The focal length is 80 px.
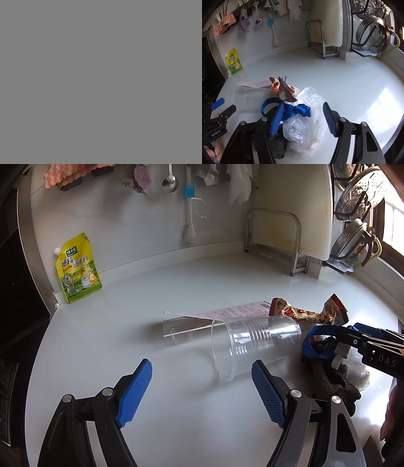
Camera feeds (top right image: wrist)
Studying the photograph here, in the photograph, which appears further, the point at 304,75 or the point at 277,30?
the point at 277,30

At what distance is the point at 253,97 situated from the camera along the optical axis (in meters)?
0.209

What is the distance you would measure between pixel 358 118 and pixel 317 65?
219 millimetres

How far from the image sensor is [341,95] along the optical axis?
0.174 metres

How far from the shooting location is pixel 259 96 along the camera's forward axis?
0.211 metres

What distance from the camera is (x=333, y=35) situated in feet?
0.623

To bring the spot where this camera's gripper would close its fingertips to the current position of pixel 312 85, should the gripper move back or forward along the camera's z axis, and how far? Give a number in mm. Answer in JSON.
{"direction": "forward", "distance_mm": 80}

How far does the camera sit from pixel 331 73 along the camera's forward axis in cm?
23.5

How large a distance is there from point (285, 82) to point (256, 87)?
0.105 meters

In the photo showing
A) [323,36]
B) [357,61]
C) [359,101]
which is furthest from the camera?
[357,61]

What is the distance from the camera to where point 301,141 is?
3.28 inches

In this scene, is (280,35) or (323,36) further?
(280,35)

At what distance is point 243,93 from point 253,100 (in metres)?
0.080

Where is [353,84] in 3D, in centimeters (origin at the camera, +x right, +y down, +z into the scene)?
(14.2, -0.4, 19.0)

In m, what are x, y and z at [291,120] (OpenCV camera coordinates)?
(-0.017, 0.047, 0.097)

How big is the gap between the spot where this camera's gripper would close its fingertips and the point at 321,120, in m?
0.037

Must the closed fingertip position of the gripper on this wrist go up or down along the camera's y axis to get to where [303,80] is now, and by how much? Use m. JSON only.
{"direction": "up", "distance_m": 0.052}

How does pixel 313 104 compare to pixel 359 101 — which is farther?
pixel 359 101

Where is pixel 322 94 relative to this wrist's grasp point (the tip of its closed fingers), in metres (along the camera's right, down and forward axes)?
(0.045, -0.015, 0.055)

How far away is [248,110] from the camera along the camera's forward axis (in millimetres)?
177

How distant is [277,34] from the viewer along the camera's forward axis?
0.371m

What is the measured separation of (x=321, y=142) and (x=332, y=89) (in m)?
0.130

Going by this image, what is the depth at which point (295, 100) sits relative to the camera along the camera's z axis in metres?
0.117

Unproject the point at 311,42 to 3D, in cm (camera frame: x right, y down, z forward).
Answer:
(4.8, -26.4, 41.7)

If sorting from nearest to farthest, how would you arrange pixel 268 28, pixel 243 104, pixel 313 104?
pixel 313 104
pixel 243 104
pixel 268 28

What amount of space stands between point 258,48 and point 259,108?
0.409 meters

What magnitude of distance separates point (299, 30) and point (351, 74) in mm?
387
